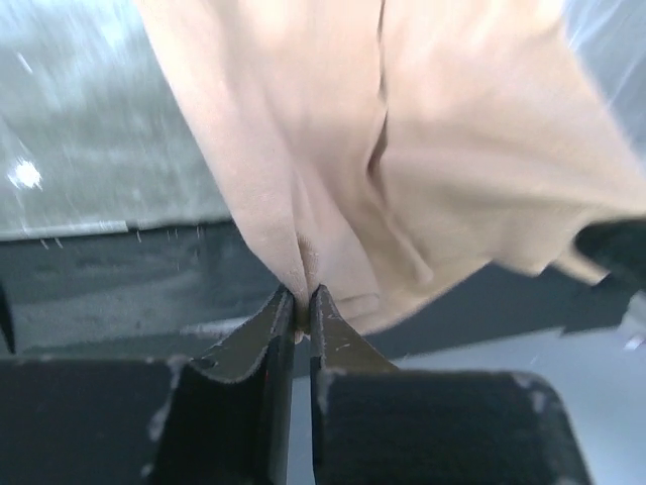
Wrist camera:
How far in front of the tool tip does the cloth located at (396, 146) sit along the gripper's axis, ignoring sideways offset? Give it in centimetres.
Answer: 7.8cm.
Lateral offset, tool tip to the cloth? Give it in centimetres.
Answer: Right: 4.1cm.
